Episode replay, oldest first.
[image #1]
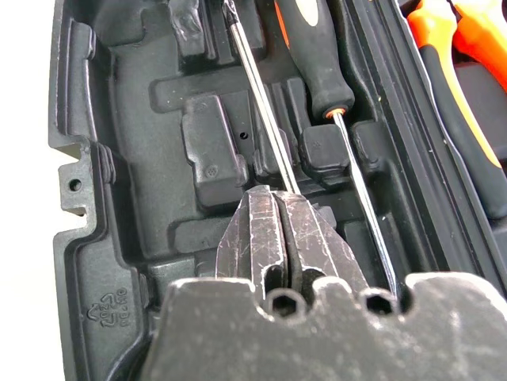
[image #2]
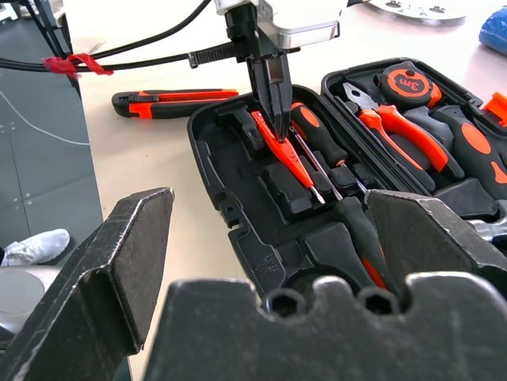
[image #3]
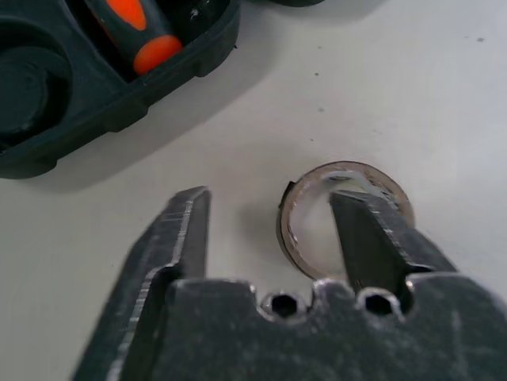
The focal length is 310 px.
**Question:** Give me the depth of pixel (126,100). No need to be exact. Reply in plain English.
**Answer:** Maybe 113 mm.

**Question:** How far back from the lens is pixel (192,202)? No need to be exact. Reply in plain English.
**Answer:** Depth: 86 mm.

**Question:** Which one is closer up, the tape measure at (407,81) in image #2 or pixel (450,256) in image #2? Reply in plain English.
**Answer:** Pixel (450,256) in image #2 is closer.

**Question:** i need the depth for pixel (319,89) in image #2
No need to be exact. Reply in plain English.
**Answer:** Around 380 mm.

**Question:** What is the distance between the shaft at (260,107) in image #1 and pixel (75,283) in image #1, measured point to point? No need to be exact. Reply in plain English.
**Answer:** About 101 mm apart.

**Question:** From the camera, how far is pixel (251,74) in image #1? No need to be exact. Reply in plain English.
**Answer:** Maybe 142 mm.

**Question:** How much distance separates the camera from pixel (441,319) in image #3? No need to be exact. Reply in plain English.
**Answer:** Around 55 mm.

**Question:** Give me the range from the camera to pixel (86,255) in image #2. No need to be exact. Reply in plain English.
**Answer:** The depth is 62 mm.

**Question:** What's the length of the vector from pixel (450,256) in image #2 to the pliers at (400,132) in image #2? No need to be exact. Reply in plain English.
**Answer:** approx 263 mm

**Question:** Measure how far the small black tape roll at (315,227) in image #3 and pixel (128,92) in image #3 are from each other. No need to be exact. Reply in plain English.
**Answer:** About 88 mm apart.

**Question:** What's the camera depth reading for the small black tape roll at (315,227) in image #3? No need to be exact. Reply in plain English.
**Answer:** That's 129 mm.

